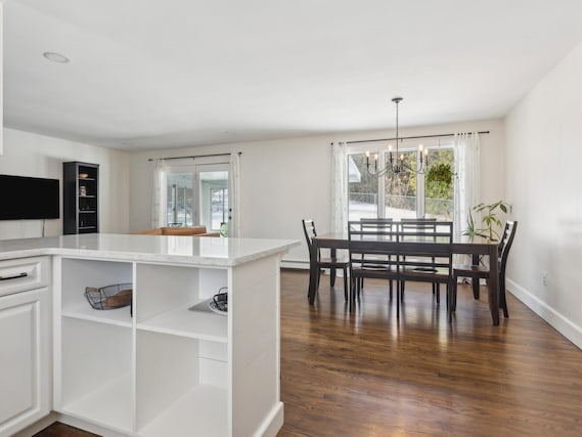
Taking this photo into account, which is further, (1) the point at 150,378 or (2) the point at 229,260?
(1) the point at 150,378

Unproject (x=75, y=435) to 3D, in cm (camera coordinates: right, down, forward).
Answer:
(-104, 104, 157)

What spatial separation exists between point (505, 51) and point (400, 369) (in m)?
2.71

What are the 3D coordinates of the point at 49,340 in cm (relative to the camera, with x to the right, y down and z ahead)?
(-118, 59, 158)

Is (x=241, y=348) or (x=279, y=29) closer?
(x=241, y=348)

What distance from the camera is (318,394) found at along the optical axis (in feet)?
6.53

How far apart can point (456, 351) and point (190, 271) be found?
2.13m

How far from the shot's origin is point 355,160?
5.89 metres

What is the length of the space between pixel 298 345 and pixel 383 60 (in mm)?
2555

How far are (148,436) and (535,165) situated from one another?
172 inches

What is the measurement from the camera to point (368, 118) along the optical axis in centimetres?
486

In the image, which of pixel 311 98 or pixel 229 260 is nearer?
pixel 229 260

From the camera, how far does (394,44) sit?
8.91ft

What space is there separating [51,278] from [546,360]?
10.5 ft

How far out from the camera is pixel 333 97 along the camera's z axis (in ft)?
13.0

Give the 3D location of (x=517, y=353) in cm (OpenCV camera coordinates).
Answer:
(170, 102, 260)

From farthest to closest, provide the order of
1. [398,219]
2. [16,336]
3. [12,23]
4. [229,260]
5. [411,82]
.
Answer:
1. [398,219]
2. [411,82]
3. [12,23]
4. [16,336]
5. [229,260]

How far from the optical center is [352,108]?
14.5ft

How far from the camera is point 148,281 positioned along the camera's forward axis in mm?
1460

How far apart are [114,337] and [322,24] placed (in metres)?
2.45

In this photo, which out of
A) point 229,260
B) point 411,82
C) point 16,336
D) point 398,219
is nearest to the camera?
point 229,260

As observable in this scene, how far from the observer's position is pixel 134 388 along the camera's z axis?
1.42m

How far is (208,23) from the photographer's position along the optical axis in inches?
93.3
